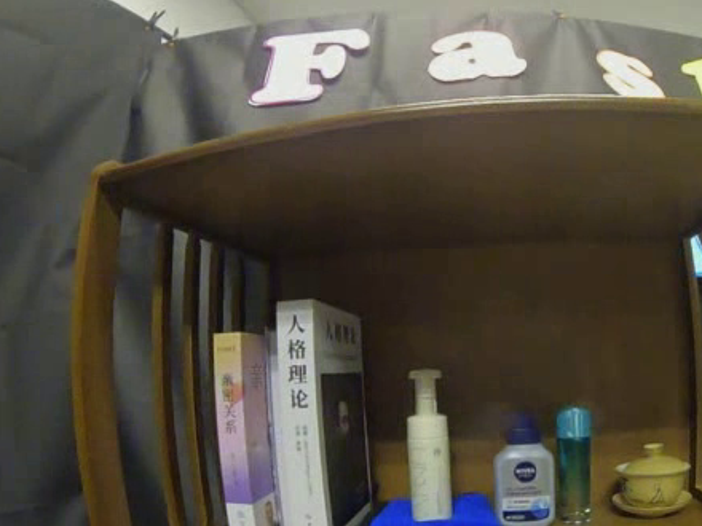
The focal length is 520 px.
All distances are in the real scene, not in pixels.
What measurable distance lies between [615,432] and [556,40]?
1319mm

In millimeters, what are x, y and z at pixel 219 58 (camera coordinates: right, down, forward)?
(-396, -687, 1364)

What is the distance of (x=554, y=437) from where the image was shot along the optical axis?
21.57 inches

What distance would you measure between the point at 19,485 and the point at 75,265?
617mm

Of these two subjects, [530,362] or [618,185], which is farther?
[530,362]

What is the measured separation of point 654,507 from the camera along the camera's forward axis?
0.41 m

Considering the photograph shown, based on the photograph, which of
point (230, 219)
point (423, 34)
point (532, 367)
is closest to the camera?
point (230, 219)

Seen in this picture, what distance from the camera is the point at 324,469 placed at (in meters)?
0.42

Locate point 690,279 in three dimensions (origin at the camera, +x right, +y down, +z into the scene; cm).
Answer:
(39.8, 0.3, 53.3)

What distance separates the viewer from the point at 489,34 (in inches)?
53.81

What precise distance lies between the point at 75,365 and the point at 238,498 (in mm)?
200

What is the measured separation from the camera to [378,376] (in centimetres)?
62.7

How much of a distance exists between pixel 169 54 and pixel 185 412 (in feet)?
4.29

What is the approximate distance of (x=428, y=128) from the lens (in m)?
0.34

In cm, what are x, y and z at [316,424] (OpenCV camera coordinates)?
(-3.2, 15.5, 42.5)

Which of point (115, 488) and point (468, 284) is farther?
point (468, 284)

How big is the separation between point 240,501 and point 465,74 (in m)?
1.25

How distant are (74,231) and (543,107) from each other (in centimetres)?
97.5

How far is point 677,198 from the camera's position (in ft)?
1.42

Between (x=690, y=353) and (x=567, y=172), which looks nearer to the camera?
(x=567, y=172)

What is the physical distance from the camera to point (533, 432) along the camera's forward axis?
0.46m

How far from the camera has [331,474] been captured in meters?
0.43

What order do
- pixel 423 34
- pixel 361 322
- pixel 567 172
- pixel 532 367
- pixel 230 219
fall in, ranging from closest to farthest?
pixel 567 172
pixel 230 219
pixel 532 367
pixel 361 322
pixel 423 34
